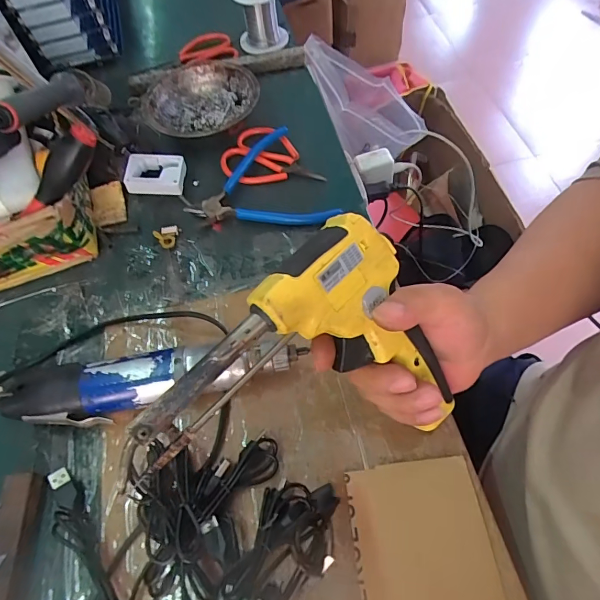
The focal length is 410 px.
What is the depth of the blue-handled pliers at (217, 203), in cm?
43.6
